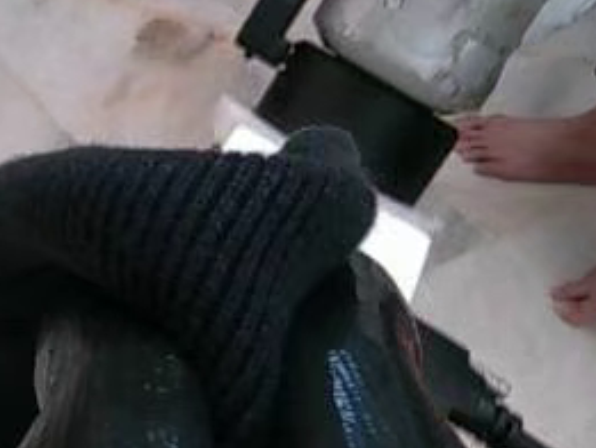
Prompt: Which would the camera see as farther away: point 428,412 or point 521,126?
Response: Point 521,126

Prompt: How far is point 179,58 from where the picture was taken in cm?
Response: 124.1 cm

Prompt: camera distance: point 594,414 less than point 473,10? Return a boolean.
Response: False

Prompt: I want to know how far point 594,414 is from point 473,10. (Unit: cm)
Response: 90.6 cm

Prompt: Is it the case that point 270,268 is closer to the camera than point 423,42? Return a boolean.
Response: True

